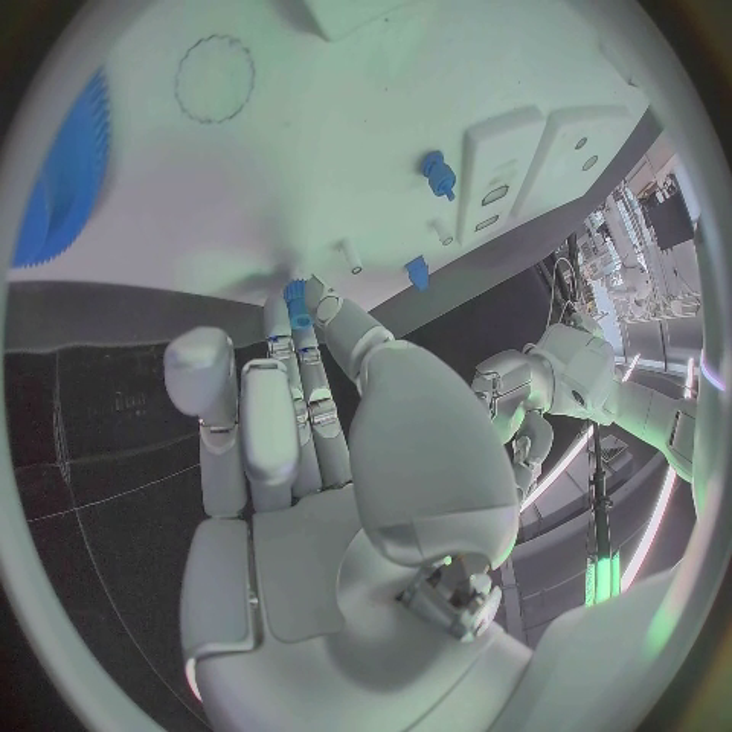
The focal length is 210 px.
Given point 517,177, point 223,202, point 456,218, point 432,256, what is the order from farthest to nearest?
point 432,256 > point 456,218 > point 517,177 > point 223,202

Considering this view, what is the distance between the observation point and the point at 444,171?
0.084 meters

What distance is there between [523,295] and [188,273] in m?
0.862

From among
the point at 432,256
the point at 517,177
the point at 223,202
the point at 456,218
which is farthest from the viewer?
the point at 432,256

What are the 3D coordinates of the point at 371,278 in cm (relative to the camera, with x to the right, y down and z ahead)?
(1.2, -7.0, 20.0)

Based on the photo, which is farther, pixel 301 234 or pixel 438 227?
pixel 438 227

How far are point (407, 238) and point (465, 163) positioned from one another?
2.80 inches

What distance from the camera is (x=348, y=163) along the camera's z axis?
7.8 cm

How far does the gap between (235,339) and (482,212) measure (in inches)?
9.77

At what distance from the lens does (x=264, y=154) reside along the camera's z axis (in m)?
0.057

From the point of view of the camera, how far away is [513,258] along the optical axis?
0.333 m

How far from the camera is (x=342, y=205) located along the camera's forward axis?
10.0 centimetres

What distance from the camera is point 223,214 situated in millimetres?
70

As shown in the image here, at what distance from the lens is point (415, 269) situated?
0.634 ft

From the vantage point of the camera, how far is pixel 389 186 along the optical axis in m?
0.099

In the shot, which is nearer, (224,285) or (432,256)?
(224,285)

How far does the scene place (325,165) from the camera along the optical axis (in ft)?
0.243

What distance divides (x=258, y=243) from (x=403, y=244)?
118 millimetres

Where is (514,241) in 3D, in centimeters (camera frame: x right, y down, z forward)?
(24.5, -15.6, 24.9)

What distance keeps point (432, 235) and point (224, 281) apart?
0.551 feet

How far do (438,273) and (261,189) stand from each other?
0.824ft

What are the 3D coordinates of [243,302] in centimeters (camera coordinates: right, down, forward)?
(-8.8, -3.8, 13.9)

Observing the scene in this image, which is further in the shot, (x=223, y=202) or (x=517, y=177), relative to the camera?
(x=517, y=177)
